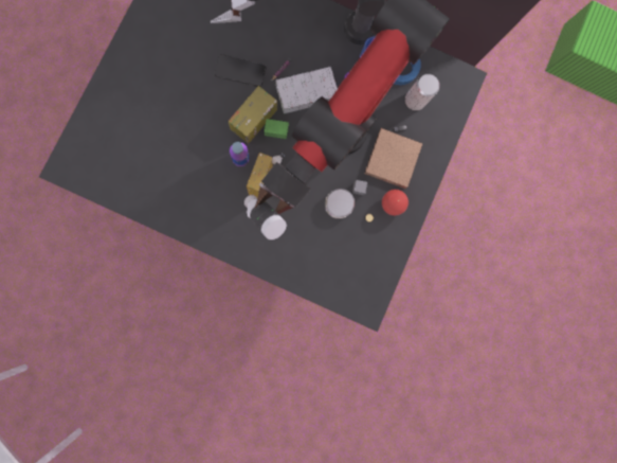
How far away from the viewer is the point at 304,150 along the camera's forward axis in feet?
3.018

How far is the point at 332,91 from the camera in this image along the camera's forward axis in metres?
1.340

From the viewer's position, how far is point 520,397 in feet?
7.126

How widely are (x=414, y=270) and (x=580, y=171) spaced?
3.258ft

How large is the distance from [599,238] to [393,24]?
6.372 feet

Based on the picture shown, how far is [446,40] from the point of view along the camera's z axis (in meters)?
1.603

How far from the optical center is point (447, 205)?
2227 mm

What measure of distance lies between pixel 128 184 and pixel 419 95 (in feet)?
2.890

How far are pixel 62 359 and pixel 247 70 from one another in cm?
156.2

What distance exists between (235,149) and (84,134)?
0.475 meters

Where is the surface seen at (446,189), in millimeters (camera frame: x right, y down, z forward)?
(676, -208, 2233)

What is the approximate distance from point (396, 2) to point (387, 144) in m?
0.529

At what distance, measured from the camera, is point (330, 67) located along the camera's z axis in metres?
1.347

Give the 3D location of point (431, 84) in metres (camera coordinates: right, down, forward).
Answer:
(0.346, -0.415, 1.279)

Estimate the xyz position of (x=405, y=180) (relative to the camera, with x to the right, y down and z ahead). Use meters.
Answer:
(0.290, -0.151, 1.350)

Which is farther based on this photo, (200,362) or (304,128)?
(200,362)

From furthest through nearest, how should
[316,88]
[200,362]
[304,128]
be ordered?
1. [200,362]
2. [316,88]
3. [304,128]

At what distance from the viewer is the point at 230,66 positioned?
1355mm

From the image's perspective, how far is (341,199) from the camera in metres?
1.318

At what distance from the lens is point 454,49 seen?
1628mm

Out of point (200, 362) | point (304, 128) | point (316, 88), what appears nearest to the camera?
point (304, 128)
